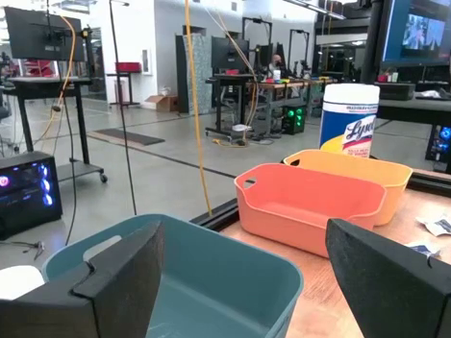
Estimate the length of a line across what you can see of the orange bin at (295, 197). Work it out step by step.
Physical size ≈ 19.0 cm
Edges: (237, 198), (374, 224)
Size in pixels = sqrt((374 - 237)^2 + (224 - 198)^2) = 139 px
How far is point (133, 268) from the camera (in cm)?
7.7
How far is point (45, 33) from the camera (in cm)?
203.7
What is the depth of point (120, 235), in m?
0.335
